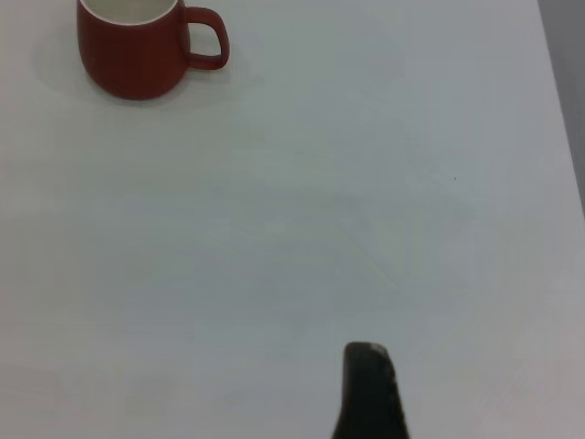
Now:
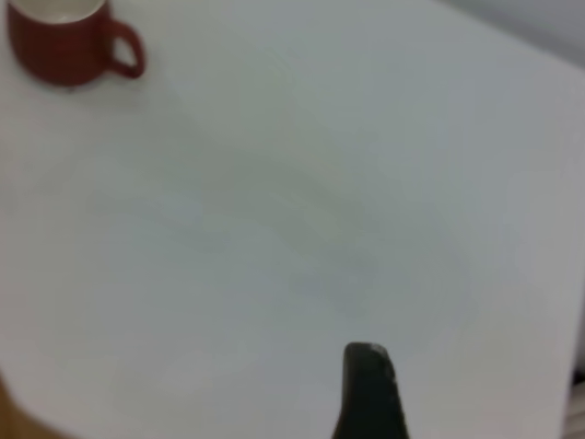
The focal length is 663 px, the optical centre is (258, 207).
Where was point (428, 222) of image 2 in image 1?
[378, 137]
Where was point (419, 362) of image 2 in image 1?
[422, 277]
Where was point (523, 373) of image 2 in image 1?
[528, 250]
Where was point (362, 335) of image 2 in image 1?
[355, 271]
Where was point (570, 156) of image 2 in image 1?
[490, 27]
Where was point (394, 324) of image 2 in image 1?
[383, 248]
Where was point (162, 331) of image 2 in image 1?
[143, 343]
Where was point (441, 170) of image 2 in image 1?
[371, 82]
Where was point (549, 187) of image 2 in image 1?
[482, 64]
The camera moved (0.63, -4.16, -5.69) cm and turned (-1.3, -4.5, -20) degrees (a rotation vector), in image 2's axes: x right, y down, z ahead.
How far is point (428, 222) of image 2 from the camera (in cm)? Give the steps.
In image 1: (378, 137)
Lens distortion: small
Corrected for the turn = (378, 137) rotated by (1.3, 4.5, 20) degrees = (452, 176)
Disparity in y = 176 - 222 = -46 px
Pixels from centre = 176 - 207 = -31 px
Depth = (focal length × move down - pixels from centre × move ahead) / disparity = (663 × (-4.16) - (-31) × (-5.69)) / (-46) = (-2758.08 - 176.39) / (-46) = -2934.47 / (-46) = 63.8 cm
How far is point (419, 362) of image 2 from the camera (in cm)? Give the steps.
In image 1: (422, 277)
Lens distortion: small
Corrected for the turn = (422, 277) rotated by (1.3, 4.5, 20) degrees = (445, 325)
Disparity in y = 325 - 362 = -37 px
Pixels from centre = 325 - 207 = 118 px
Depth = (focal length × move down - pixels from centre × move ahead) / disparity = (663 × (-4.16) - 118 × (-5.69)) / (-37) = (-2758.08 - (-671.42)) / (-37) = -2086.66 / (-37) = 56.4 cm
